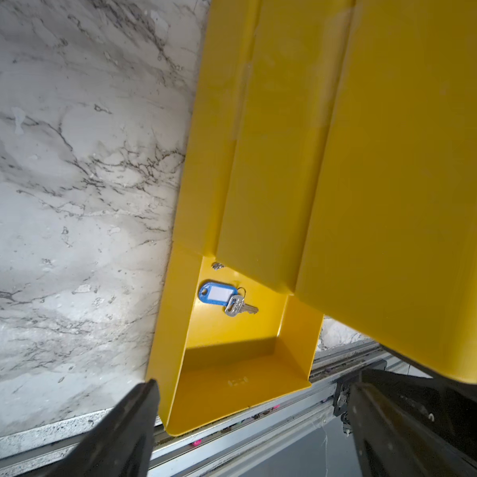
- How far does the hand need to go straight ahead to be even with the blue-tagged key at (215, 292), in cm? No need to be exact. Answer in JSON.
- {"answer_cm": 17}
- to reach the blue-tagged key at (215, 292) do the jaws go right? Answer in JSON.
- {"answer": false}
